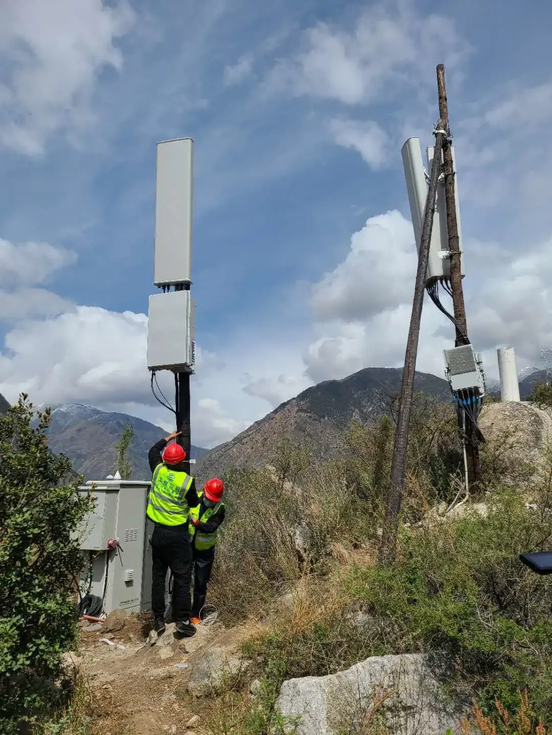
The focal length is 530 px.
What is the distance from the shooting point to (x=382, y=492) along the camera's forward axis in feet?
26.1

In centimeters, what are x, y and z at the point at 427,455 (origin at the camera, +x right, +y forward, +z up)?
(270, 948, -157)

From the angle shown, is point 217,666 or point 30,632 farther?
point 217,666

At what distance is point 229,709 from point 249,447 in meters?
30.9

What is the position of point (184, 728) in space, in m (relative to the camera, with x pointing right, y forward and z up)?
(-0.68, 3.90, -2.66)

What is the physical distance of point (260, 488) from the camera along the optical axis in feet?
27.2

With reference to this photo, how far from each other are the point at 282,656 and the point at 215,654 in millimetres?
824

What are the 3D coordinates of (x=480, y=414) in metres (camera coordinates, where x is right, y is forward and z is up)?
(4.07, 10.54, -0.93)

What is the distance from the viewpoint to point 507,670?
3066mm

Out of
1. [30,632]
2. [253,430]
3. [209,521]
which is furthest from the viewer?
[253,430]

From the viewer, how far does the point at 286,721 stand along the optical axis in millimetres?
3385

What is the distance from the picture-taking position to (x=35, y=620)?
3.47 m

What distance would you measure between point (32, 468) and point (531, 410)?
9507mm

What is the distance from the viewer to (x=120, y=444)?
961 inches

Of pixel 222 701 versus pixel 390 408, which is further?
pixel 390 408

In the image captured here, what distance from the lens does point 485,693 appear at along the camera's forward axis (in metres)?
3.26

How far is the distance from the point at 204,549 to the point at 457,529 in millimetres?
2923

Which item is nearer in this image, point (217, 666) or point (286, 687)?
point (286, 687)

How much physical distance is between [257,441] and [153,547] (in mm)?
25399

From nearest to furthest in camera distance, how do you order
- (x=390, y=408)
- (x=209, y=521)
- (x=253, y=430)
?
(x=209, y=521), (x=390, y=408), (x=253, y=430)

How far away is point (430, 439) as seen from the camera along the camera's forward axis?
971cm

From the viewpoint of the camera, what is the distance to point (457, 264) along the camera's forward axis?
340 inches

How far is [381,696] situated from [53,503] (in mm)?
2505
